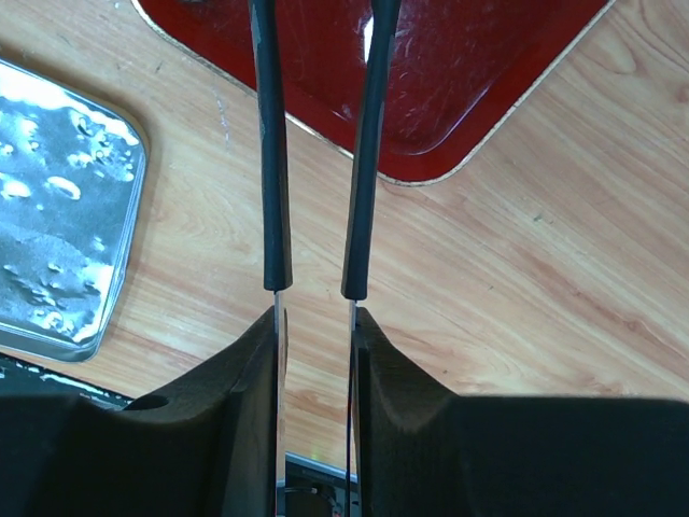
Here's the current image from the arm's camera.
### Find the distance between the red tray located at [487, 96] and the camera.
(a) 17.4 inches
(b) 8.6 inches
b

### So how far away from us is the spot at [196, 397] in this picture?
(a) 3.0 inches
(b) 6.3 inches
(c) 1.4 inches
a

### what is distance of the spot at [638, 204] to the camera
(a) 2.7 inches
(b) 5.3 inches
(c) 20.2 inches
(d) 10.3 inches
d

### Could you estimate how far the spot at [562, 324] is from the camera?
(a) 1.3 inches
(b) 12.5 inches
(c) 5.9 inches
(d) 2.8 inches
b

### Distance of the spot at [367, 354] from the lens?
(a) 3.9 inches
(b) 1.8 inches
a

